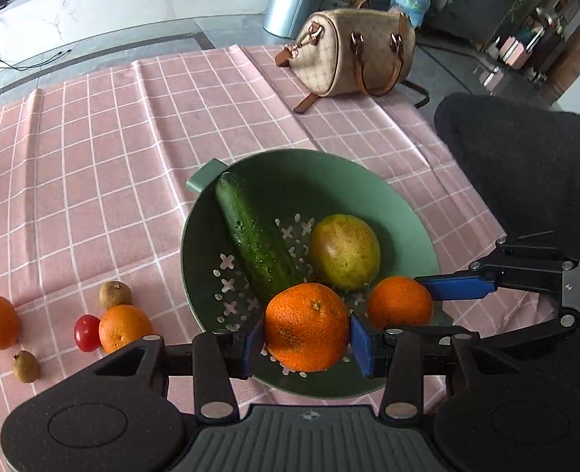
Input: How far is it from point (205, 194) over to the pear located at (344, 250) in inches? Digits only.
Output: 4.5
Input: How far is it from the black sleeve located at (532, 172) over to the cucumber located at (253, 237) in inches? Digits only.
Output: 15.5
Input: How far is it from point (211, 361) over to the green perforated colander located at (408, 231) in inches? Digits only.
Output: 8.7
